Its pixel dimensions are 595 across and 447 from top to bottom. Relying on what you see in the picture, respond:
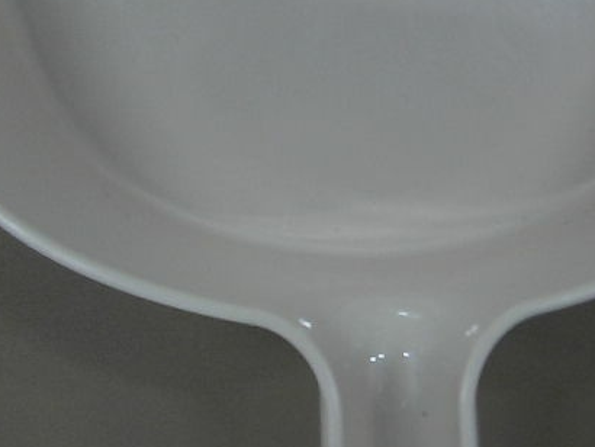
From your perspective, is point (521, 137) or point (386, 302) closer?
point (386, 302)

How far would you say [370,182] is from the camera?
0.571 feet

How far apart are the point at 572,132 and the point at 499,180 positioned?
0.074ft

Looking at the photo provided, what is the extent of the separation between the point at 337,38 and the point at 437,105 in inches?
1.21

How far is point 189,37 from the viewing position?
0.178m

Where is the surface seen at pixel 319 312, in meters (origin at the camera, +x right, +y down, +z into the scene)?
(0.005, 0.019, 0.147)

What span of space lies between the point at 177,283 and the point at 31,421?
0.300ft

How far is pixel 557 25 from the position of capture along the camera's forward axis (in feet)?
0.572

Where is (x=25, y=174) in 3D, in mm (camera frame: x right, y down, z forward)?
(-59, -10, 154)

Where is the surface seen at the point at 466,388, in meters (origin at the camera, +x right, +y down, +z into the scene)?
(0.036, 0.035, 0.138)

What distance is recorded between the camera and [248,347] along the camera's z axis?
194 mm

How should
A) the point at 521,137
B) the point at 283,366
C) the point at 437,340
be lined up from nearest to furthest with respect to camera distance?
1. the point at 437,340
2. the point at 521,137
3. the point at 283,366

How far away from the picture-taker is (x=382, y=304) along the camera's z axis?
149 millimetres

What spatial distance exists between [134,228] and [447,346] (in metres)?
0.078

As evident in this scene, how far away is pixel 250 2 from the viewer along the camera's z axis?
178 millimetres

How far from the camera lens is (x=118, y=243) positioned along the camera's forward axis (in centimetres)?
15.2

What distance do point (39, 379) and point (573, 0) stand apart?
181 millimetres

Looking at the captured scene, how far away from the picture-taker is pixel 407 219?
6.79 inches

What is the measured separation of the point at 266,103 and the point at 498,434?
0.116 meters

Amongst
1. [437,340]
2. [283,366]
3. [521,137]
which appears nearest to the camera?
[437,340]

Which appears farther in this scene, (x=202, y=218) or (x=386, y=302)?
(x=202, y=218)

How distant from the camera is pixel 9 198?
0.474 ft
